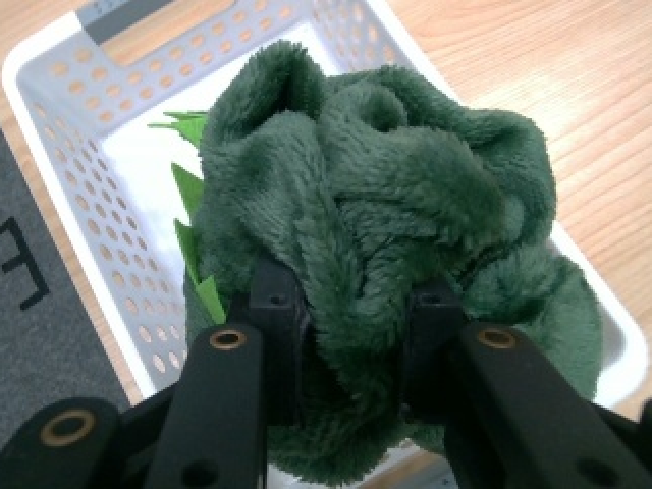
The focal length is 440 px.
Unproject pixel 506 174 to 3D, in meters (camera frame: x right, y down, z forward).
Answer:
(0.040, -0.016, 0.101)

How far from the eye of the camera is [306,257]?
0.081 m

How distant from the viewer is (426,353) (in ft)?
0.262

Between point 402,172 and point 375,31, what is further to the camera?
point 375,31

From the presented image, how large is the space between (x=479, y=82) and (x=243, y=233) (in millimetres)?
233

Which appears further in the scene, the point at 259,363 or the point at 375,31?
the point at 375,31

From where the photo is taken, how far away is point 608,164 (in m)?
0.261

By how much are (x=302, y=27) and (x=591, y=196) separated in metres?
0.198

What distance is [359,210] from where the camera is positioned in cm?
8.1

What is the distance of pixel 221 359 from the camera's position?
0.066 meters

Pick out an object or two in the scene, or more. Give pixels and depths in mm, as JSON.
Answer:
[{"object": "green plush cloth", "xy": [390, 204], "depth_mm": 81}]

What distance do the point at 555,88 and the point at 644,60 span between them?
2.12 inches

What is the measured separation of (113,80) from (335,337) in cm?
22.8

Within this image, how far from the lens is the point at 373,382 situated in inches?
3.32

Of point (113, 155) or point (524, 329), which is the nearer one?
point (524, 329)

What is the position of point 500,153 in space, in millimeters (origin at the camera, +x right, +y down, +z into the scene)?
(38, -20, 101)

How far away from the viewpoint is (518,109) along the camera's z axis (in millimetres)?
270

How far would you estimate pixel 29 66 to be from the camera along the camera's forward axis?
20.4cm
